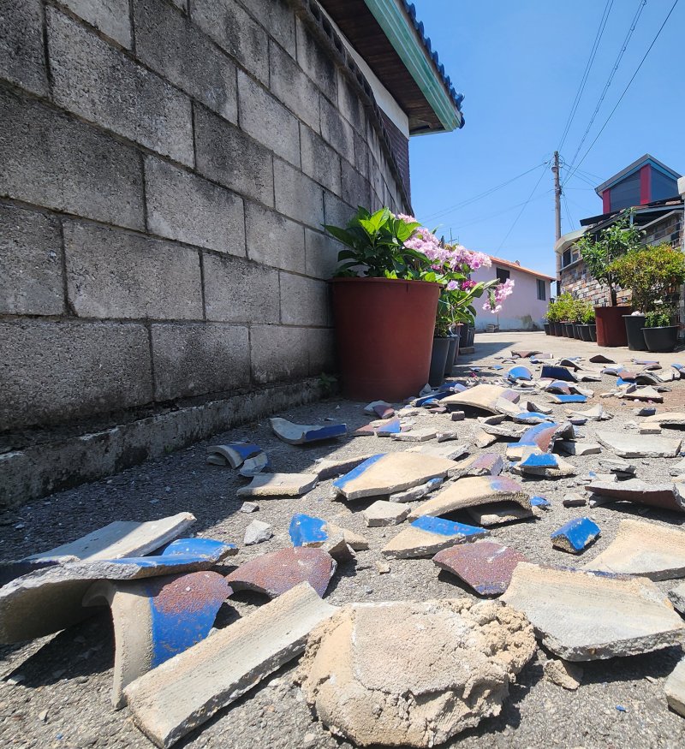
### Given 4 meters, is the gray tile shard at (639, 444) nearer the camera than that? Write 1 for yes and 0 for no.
1

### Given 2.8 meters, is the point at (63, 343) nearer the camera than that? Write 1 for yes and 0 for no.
1

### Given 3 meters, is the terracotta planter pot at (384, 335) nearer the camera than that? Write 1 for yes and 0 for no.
1

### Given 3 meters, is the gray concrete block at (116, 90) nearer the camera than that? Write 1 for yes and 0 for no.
1

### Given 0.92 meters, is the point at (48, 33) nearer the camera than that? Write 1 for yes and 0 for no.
0

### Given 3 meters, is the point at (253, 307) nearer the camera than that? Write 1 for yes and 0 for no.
1

